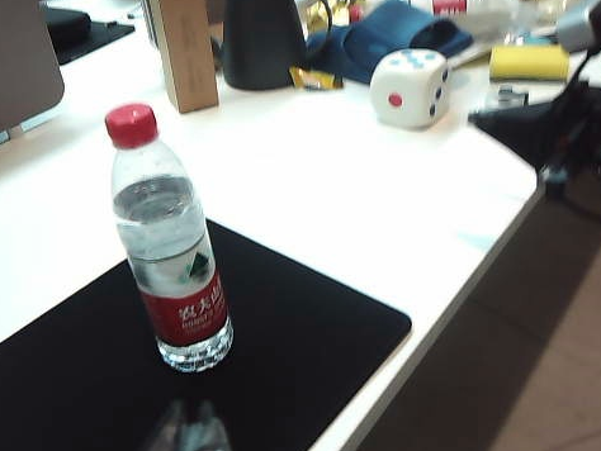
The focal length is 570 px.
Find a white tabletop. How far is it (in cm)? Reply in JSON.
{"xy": [336, 181], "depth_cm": 68.3}
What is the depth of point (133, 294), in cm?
55.6
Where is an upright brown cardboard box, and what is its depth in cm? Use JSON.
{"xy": [174, 3], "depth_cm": 81.2}
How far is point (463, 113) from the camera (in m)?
0.784
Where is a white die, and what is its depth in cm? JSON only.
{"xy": [411, 85], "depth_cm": 72.5}
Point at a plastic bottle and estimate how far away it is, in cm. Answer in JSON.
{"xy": [169, 257], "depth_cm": 39.5}
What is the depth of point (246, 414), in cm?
42.8
